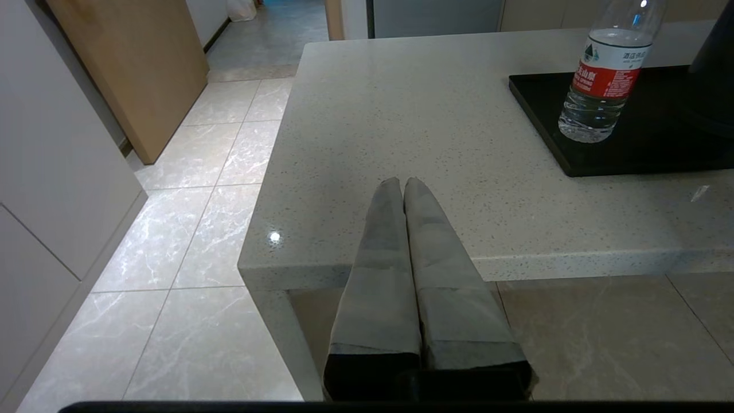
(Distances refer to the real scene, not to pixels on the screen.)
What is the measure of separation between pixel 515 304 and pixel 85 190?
1.649m

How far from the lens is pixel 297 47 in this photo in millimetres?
3239

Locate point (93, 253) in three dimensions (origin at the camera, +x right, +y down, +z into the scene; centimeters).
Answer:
(-107.6, 17.2, 145.0)

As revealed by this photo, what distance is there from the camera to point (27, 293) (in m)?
1.181

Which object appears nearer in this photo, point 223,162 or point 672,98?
point 672,98

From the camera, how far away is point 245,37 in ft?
11.659

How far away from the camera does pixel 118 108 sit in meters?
1.792

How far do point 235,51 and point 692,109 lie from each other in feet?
11.335

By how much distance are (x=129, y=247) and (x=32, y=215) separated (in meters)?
0.400

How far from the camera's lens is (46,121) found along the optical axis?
4.158 feet

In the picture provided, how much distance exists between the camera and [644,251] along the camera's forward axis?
35.8 centimetres

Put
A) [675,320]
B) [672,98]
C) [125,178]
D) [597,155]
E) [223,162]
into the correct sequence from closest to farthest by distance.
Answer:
[597,155]
[672,98]
[675,320]
[125,178]
[223,162]

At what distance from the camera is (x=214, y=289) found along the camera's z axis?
139.4 centimetres

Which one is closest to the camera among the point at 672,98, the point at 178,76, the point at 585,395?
the point at 672,98

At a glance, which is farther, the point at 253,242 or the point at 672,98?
the point at 672,98

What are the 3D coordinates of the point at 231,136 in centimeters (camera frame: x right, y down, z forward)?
(-81.1, -44.3, 222.3)

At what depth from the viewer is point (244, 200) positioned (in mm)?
1771

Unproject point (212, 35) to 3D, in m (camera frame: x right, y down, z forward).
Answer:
(-1.455, -1.640, 3.473)

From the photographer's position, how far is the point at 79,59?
164.6 centimetres

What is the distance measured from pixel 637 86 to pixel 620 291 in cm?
95.0

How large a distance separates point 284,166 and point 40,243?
124.3 cm

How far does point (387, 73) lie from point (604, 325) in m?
1.083

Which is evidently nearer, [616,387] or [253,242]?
[253,242]
